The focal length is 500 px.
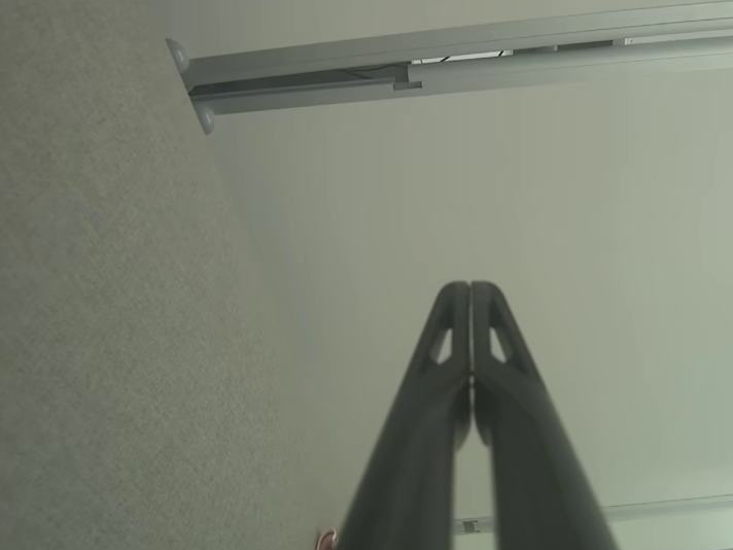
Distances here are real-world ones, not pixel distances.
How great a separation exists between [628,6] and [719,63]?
0.140 metres

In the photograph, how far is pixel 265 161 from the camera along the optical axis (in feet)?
2.270

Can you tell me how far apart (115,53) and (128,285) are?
120 millimetres

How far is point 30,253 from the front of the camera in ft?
0.687

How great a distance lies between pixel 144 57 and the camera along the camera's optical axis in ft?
1.012

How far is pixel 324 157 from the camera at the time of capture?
2.224 feet

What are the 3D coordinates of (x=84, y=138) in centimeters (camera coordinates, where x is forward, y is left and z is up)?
(24.6, 12.1, 6.0)

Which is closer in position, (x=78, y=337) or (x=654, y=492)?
(x=78, y=337)

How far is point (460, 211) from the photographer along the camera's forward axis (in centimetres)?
70.0

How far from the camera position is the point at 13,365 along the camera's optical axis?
0.197 meters

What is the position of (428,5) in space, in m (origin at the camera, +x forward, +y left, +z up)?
(0.547, -0.067, 0.298)

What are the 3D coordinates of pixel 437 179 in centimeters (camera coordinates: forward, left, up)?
(67.7, -9.4, 12.8)

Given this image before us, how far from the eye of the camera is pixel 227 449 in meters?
0.337

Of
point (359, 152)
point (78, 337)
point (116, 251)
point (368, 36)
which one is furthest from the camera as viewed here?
point (359, 152)

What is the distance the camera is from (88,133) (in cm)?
24.9

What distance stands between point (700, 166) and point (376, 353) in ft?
1.907

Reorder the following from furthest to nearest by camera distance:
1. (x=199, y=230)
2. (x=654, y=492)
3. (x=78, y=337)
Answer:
(x=654, y=492) → (x=199, y=230) → (x=78, y=337)

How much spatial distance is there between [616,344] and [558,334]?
0.106 meters

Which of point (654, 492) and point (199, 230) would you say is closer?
point (199, 230)

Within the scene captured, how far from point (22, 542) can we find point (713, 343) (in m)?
0.915

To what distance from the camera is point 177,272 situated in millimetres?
309

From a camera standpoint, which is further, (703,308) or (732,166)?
(703,308)
